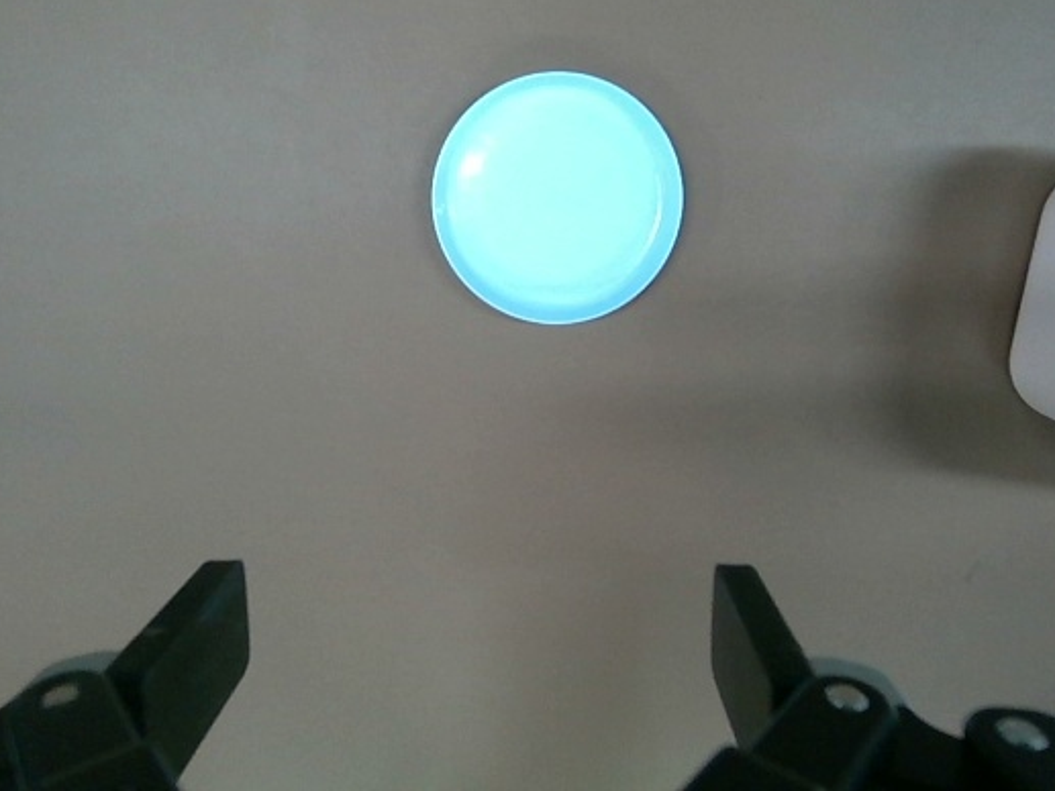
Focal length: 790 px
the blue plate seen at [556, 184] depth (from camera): 59.6 centimetres.
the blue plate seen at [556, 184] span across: 18.6 centimetres.
